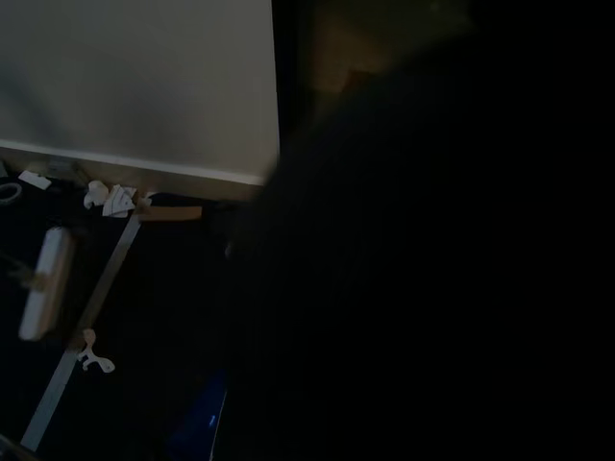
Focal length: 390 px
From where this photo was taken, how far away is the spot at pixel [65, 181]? 86.1 cm
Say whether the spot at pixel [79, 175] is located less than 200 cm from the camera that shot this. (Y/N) Y
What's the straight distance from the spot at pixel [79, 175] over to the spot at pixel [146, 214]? 17.3 cm
